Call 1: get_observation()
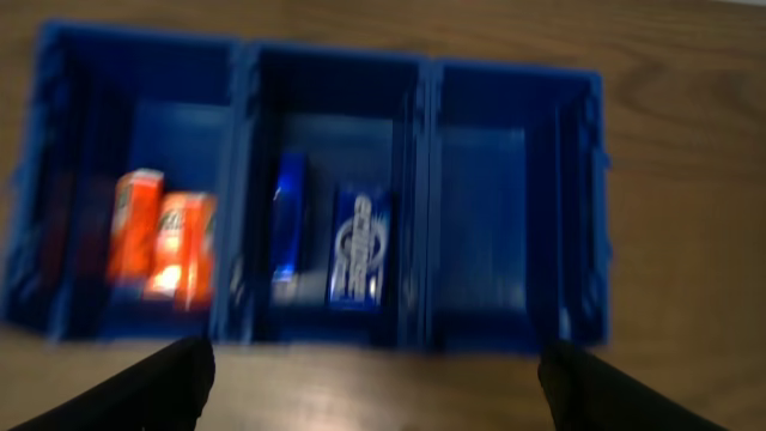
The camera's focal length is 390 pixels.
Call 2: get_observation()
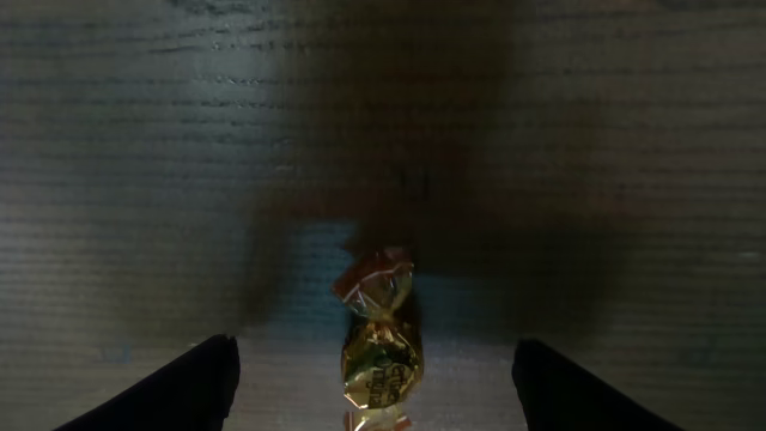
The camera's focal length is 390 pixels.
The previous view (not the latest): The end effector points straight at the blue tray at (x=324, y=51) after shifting 3 cm left and 5 cm up.
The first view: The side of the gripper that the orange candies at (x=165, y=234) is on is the left.
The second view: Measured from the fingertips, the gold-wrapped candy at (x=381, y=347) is 1 cm away.
